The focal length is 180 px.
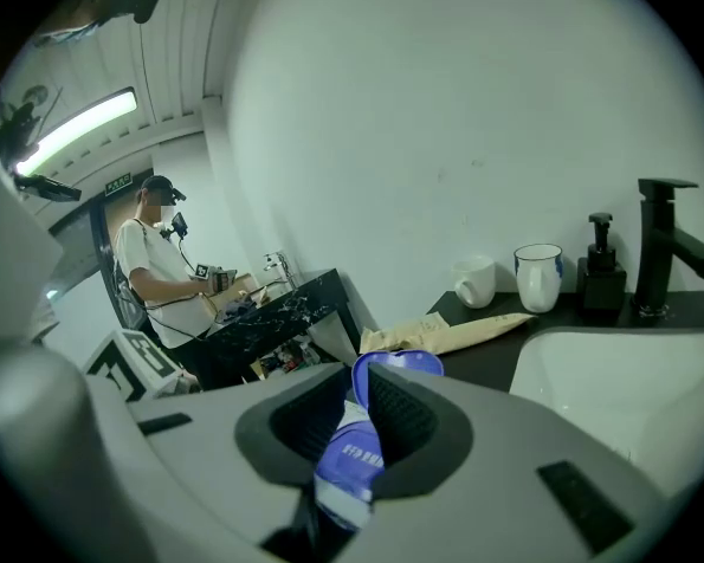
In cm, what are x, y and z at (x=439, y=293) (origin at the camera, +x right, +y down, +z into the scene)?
(21.9, 3.2, 42.0)

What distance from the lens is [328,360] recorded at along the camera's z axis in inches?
40.86

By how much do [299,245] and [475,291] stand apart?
79.9 centimetres

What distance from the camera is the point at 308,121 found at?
49.0 centimetres

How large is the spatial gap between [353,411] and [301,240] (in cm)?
80.6

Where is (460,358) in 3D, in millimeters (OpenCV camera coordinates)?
(148, 107, 210)

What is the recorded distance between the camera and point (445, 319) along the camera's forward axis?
30.9cm

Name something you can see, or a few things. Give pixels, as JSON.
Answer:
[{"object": "wet wipes pack", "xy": [347, 459]}]

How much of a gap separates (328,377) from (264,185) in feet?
3.912

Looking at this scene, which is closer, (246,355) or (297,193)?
(246,355)

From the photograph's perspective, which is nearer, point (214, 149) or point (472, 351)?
point (472, 351)

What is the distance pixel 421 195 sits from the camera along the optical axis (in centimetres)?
34.9

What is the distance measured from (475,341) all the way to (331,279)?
21.28 inches

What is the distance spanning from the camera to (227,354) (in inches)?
18.60

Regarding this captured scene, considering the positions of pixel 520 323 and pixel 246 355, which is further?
pixel 246 355

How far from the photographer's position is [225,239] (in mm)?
1393

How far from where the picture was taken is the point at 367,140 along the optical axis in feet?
1.244

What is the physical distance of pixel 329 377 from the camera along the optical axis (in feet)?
0.296
